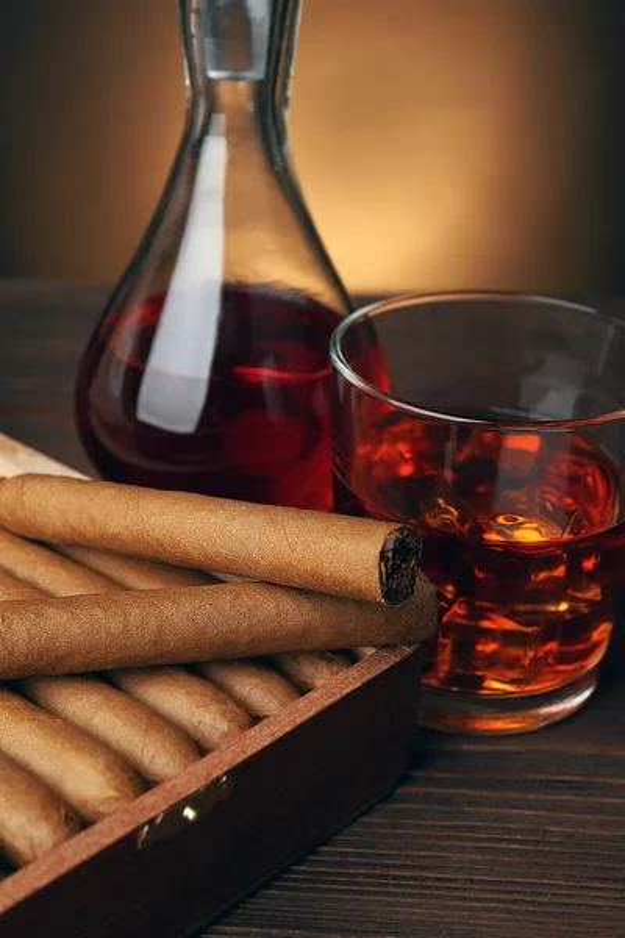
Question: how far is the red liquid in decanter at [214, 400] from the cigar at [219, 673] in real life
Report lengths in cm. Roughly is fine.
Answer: Estimated: 10 cm.

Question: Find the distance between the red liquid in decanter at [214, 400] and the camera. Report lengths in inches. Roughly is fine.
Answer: The red liquid in decanter at [214, 400] sits about 25 in away.

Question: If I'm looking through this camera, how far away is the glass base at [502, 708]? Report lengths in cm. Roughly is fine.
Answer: Around 59 cm.

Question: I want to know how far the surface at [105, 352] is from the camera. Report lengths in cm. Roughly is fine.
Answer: About 64 cm.

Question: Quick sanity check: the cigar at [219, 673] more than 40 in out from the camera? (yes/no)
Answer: no

